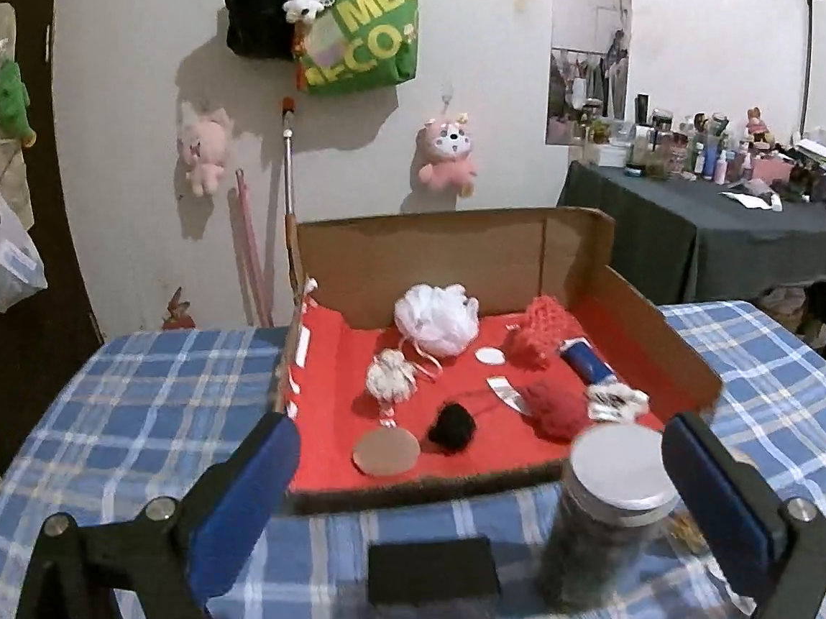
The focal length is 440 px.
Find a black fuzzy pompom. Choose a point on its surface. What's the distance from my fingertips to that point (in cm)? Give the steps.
Where the fingertips would meet: pixel (478, 404), depth ≈ 13.1 cm
Black fuzzy pompom: pixel (452, 428), depth ≈ 33.5 cm
Ahead = object depth - fingertip depth = 33.5 - 13.1 = 20.4 cm
Right of the fingertips ≈ -2.1 cm
Down from the fingertips ≈ 7.4 cm
Straight-line distance = sqrt(ahead^2 + right^2 + down^2) = sqrt(20.4^2 + (-2.1)^2 + 7.4^2) = 21.8 cm
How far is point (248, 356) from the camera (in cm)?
45.2
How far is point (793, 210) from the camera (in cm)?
111.0
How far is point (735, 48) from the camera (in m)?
1.350
